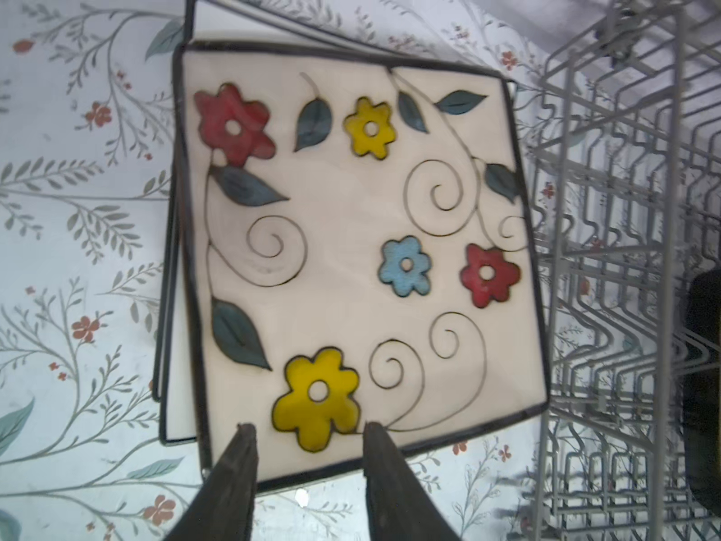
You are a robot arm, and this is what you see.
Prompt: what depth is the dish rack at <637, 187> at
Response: 33.6 cm

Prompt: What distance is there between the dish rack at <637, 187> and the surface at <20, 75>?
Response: 48.8 cm

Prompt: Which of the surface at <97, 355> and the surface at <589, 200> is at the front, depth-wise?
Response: the surface at <97, 355>

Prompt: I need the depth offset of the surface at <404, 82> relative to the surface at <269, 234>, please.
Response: 3.7 cm

